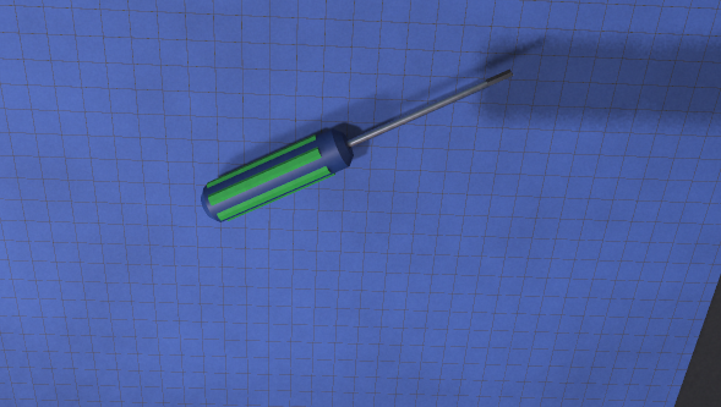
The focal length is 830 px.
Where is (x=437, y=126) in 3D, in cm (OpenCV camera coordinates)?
(3.1, -3.1, 33.8)

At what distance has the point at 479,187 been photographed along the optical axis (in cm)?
35.3

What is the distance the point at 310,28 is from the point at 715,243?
0.20 m

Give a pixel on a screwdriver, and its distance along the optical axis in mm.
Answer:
[304, 164], 326 mm

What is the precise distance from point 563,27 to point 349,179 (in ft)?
0.34

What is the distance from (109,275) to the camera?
37.0 cm

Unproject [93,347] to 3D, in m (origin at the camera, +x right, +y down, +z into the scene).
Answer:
(-0.127, 0.069, 0.391)

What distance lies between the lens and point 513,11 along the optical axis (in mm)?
315

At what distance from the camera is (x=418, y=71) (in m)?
0.33

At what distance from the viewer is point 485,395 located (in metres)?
0.41

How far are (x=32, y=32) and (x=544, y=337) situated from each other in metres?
0.26

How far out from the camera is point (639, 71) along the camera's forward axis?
0.33m

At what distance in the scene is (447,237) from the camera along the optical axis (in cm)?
36.5

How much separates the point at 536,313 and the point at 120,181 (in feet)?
0.65

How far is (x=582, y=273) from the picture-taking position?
377mm
